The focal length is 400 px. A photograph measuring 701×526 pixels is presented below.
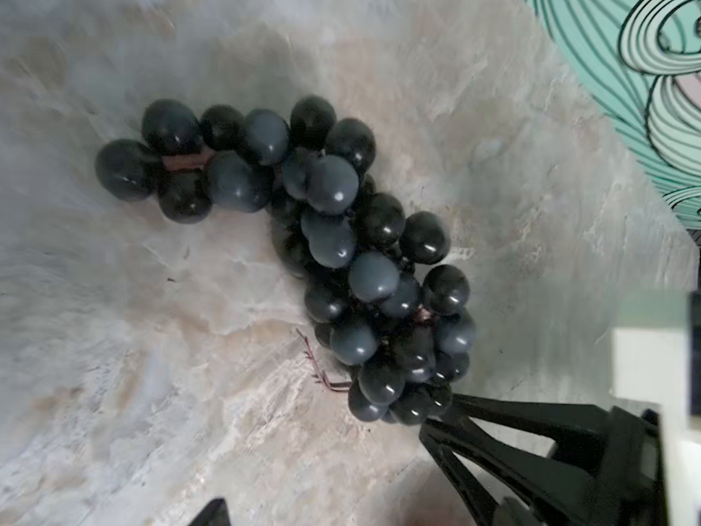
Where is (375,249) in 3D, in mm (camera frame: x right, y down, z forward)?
(9, -4, 143)

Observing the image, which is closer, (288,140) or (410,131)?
(288,140)

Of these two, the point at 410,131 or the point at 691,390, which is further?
the point at 410,131

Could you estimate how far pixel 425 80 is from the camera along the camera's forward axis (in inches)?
9.40

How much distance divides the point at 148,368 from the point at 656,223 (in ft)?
1.909

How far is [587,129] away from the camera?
37.7 cm

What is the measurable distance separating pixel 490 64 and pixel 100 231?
26.1 centimetres

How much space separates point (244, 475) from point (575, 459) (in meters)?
0.151

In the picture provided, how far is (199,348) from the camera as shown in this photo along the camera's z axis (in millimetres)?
152

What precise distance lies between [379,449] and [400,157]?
0.147 meters

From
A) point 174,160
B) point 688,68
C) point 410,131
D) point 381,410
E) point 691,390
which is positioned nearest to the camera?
point 691,390

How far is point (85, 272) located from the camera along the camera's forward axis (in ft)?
0.435

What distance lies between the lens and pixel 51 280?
12.7cm

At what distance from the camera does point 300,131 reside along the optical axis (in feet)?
0.479

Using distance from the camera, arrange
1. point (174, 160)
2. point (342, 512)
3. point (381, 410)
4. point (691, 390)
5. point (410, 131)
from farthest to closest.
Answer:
point (410, 131), point (342, 512), point (381, 410), point (174, 160), point (691, 390)

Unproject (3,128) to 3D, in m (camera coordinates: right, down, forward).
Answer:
(-0.102, -0.037, 0.123)

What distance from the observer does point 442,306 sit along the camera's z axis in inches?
6.07

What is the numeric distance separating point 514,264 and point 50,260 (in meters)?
0.270

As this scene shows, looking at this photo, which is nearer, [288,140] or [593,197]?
[288,140]

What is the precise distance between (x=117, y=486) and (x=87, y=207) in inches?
3.46

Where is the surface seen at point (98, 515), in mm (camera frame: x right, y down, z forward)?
(-83, 78, 130)

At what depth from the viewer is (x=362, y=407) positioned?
0.165 m

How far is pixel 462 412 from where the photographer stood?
20.4cm
